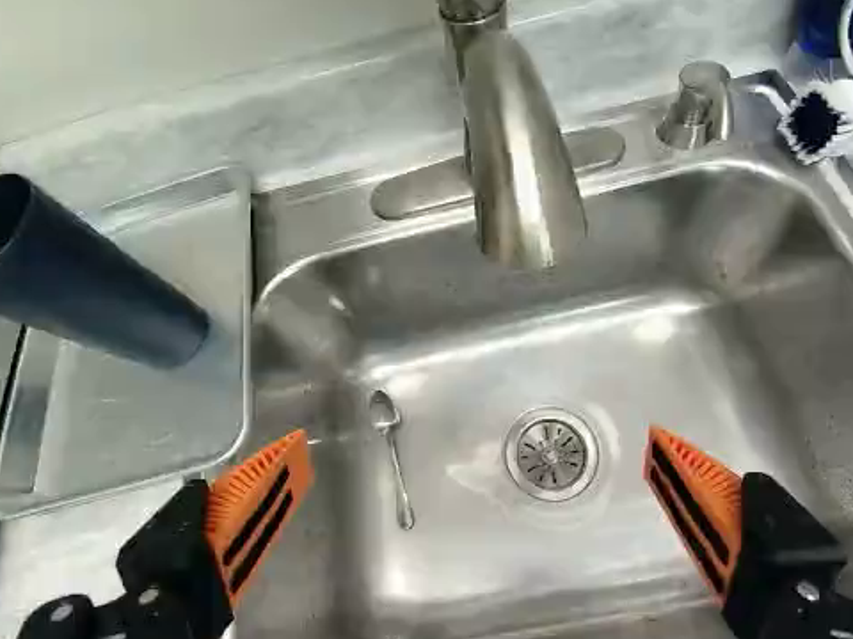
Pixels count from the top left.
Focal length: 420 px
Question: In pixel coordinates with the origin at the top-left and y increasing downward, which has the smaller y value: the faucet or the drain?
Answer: The faucet.

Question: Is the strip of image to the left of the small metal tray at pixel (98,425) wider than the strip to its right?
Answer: No.

